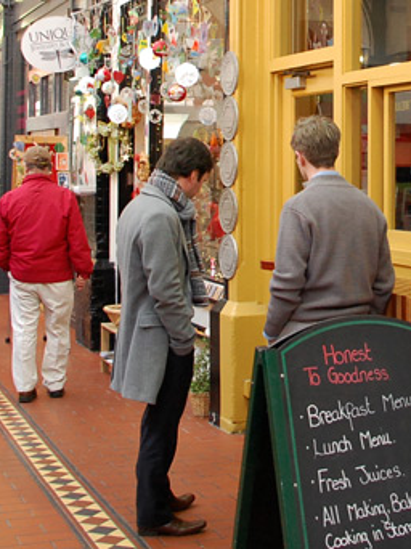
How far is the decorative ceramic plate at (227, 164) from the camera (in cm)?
688.7
